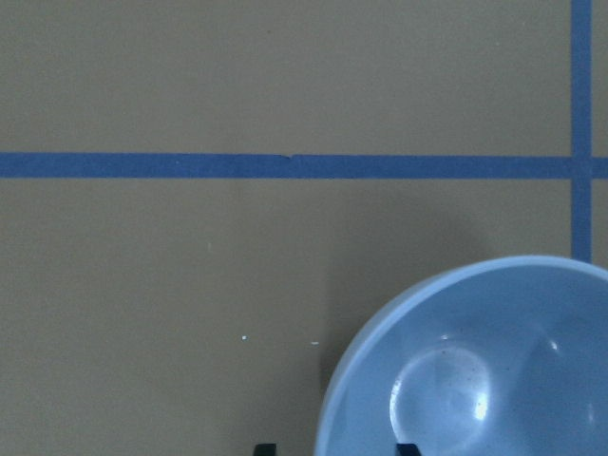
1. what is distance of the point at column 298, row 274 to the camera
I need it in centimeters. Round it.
about 18 centimeters
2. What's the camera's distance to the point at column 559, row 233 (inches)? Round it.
about 8 inches
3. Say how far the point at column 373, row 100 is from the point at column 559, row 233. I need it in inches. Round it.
about 4 inches
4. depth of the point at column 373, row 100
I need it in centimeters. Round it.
about 19 centimeters
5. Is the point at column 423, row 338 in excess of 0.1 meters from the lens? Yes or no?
yes
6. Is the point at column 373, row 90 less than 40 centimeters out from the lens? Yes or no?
yes
